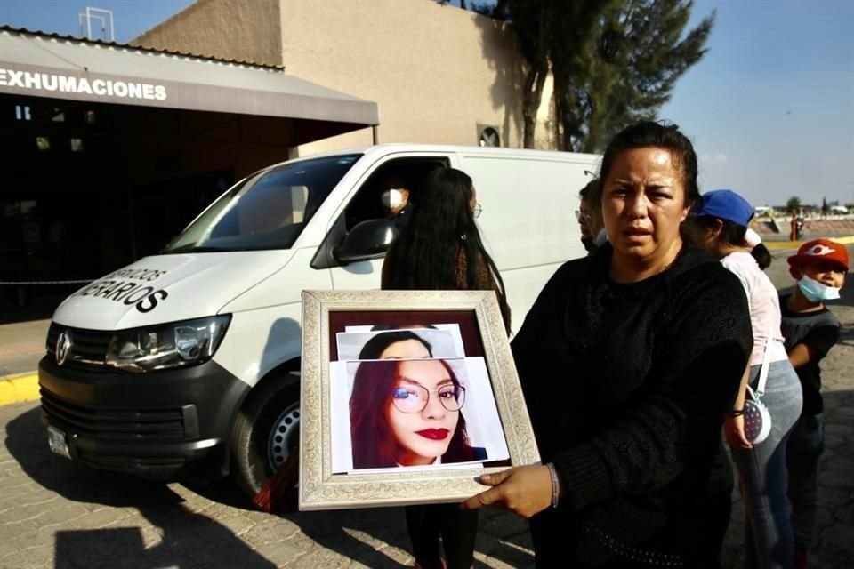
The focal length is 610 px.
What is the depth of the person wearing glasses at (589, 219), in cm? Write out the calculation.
Edges: (585, 184), (594, 250)
True size ≈ 33.5 cm
Apparent size = √((594 − 585)² + (250 − 184)²) = 67 px
Distance from the camera = focal length × true size / apparent size = 610 × 33.5 / 67 = 305.0 cm
